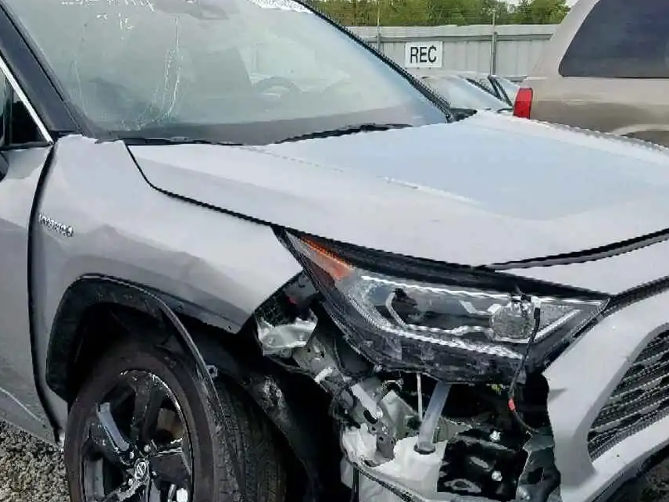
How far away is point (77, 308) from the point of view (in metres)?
2.76

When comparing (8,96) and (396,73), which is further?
(396,73)

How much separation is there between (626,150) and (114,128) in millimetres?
1523

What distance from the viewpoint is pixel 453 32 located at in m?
19.2

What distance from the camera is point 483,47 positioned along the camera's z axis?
1890 centimetres

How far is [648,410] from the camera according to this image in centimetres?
223

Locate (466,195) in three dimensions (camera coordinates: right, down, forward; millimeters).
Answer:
(311, -128, 2429)

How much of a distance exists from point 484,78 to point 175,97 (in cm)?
748

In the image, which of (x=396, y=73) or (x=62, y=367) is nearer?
(x=62, y=367)

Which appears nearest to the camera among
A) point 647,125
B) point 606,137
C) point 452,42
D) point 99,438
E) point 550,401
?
point 550,401

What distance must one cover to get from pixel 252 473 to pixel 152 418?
0.37 meters

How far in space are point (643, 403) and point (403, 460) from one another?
0.54 metres

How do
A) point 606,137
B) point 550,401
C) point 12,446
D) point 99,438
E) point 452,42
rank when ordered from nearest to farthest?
point 550,401 → point 99,438 → point 606,137 → point 12,446 → point 452,42

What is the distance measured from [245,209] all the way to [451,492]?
2.70ft

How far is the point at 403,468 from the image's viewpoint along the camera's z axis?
84.4 inches

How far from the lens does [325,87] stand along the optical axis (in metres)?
3.56

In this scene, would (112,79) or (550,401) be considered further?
(112,79)

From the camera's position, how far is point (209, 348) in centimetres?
246

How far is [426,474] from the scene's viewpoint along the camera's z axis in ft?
6.96

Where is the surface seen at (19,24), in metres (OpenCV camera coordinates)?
(-0.96, -0.69, 3.18)

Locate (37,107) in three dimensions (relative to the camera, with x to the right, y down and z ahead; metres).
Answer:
(-0.86, -0.41, 2.98)

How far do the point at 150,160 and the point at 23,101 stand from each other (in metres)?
0.55

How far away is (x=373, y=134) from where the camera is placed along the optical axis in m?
3.12
